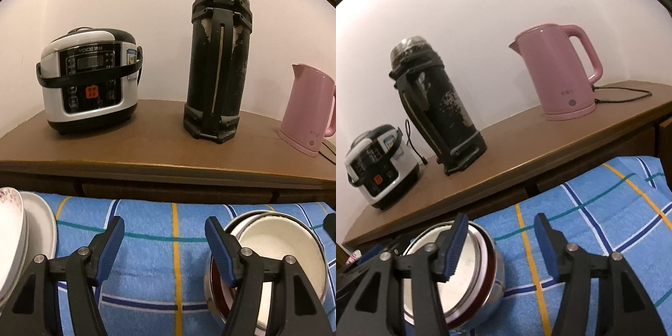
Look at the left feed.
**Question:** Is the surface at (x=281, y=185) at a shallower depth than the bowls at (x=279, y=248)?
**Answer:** no

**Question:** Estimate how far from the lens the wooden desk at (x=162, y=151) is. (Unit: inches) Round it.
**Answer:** 9 in

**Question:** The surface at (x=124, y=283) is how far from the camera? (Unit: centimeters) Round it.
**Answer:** 12 cm

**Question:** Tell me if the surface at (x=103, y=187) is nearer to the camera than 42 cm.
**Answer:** yes

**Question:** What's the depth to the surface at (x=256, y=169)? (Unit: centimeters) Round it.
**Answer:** 22 cm

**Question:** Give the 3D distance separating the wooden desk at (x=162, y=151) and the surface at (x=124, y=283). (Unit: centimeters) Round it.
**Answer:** 18 cm

